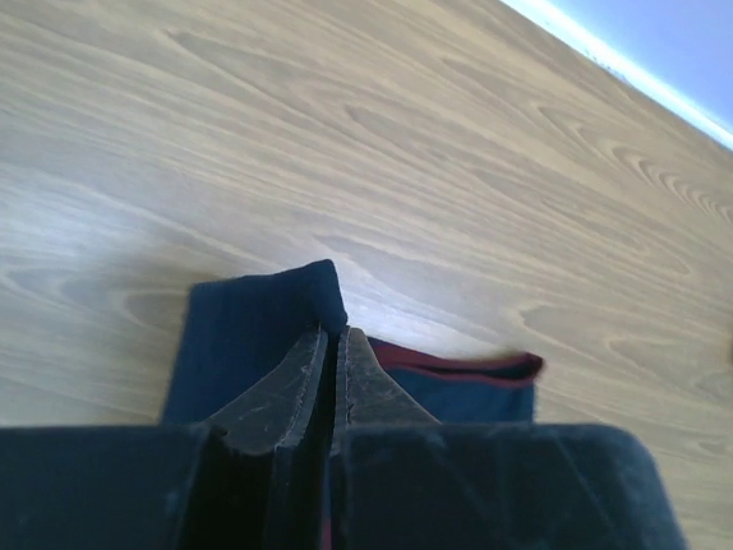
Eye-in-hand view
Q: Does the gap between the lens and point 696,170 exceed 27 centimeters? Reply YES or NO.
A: YES.
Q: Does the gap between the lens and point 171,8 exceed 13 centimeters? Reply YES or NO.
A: YES.
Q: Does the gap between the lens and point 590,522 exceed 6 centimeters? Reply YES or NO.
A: NO.
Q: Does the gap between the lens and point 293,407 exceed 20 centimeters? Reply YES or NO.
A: NO.
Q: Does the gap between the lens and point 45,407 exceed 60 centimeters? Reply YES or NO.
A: NO.
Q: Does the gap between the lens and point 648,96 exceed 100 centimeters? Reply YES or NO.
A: NO.
